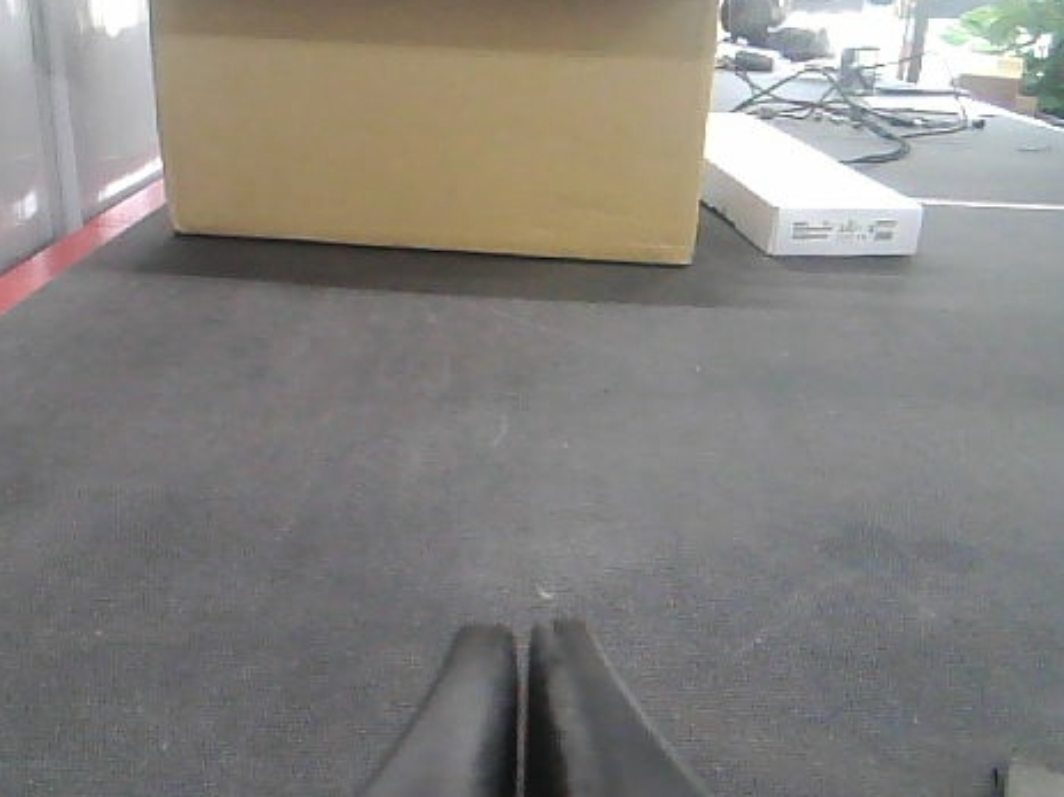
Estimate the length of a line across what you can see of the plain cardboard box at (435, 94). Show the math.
Real span ≈ 44.7 cm
Edges: (156, 79), (704, 110)
Apparent span = √((704 − 156)² + (110 − 79)²) = 549 px
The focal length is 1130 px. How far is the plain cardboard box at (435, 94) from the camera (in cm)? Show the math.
Depth = focal length × real span / apparent span = 1130 × 44.7 / 549 = 92.0 cm
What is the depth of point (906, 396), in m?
0.707
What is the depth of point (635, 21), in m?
0.898
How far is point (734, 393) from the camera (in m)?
0.698
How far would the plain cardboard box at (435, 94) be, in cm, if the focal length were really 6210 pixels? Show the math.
Depth = focal length × real span / apparent span = 6210 × 44.7 / 549 = 505.6 cm
